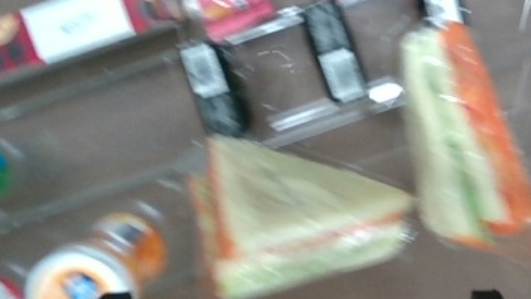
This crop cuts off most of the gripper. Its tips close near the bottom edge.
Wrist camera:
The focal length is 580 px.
Operator: how far the sandwich @ (286, 219) from gripper fingers
Robot: ~173 millimetres
